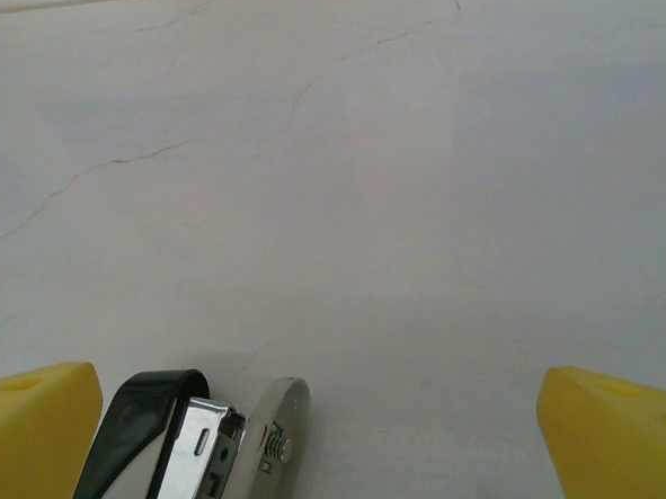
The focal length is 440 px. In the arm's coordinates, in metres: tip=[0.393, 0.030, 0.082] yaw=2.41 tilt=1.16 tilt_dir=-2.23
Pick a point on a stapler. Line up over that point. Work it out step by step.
Stapler: at (168, 442)
Where the gripper would land: (351, 460)
Offset right in the image ≈ -0.054 m
Offset up in the image ≈ 0.001 m
Image right, in the arm's axes = (cos(yaw), sin(yaw)) = (cos(2.41), sin(2.41)) = (-0.744, 0.668)
Image up, in the arm's axes = (-sin(yaw), cos(yaw)) = (-0.668, -0.744)
Move = offset right · image right + offset up · image up = -0.054 · (-0.744, 0.668) + 0.001 · (-0.668, -0.744) = (0.040, -0.037) m
Target = tip + move = (0.393, 0.030) + (0.040, -0.037) = (0.433, -0.007) m
Length of the move = √(0.040² + (-0.037)²) = 0.054 m
Lined up before moving (within 0.02 m)? 0.054 ≥ 0.02, so no
